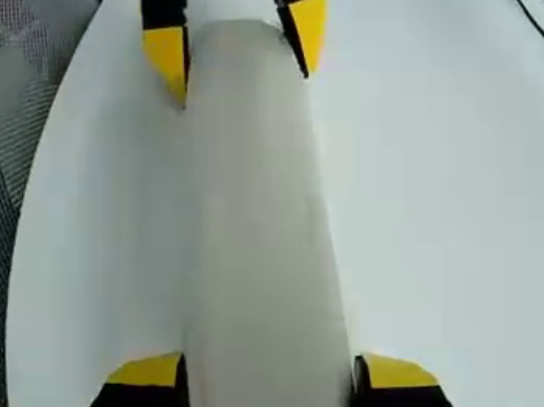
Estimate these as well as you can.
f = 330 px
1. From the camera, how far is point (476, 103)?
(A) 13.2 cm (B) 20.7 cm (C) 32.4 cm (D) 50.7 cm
B
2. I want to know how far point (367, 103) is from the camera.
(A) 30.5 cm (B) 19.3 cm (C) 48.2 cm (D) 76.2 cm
B
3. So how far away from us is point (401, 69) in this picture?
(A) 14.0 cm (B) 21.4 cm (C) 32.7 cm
B
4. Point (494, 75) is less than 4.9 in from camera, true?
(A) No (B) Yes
A
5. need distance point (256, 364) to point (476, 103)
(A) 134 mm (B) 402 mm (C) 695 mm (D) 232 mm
D
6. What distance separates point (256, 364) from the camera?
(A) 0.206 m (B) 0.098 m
B
